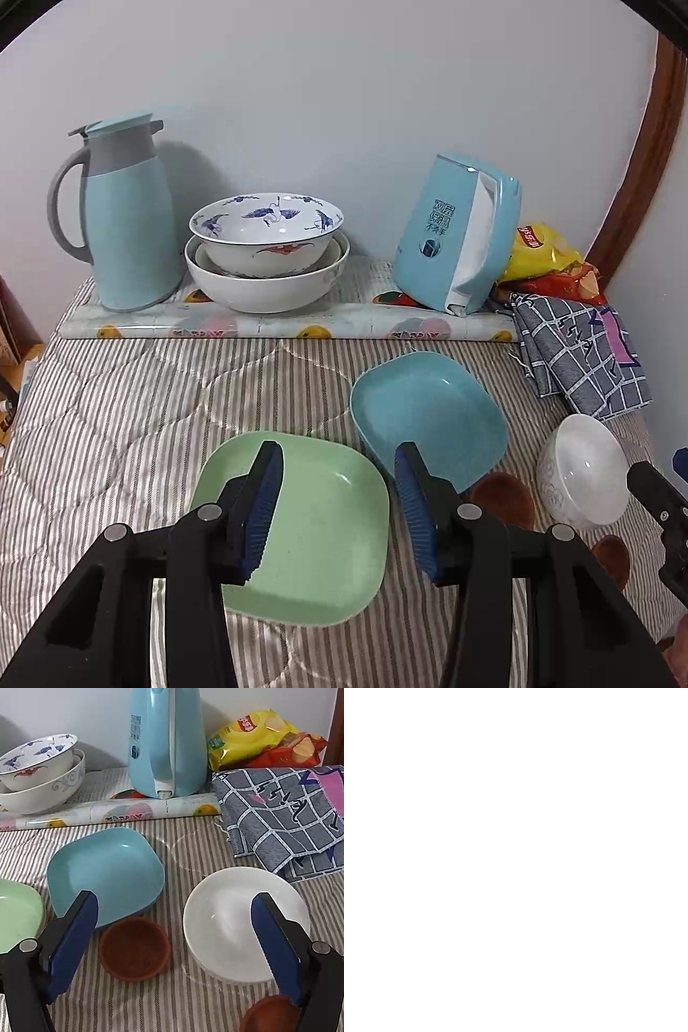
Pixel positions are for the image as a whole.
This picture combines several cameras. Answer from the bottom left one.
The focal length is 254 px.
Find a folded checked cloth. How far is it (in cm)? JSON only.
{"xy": [297, 816], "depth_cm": 34.2}
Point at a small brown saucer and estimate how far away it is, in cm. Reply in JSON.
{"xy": [134, 948], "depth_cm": 23.9}
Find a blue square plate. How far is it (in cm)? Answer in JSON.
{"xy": [105, 872], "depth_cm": 32.2}
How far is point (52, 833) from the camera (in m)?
0.389
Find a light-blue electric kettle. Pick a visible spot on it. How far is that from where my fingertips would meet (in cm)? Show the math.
Where the fingertips would meet: at (177, 898), depth ≈ 12.9 cm
Light-blue electric kettle: at (165, 738), depth ≈ 31.1 cm
Forward = object depth - fingertip depth = 31.1 - 12.9 = 18.2 cm
Right of the fingertips ≈ -1.3 cm
Down from the fingertips ≈ -15.2 cm
Total distance = sqrt(forward^2 + right^2 + down^2) = sqrt(18.2^2 + (-1.3)^2 + (-15.2)^2) = 23.7 cm
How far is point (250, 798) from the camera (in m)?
0.341
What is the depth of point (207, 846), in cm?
36.0
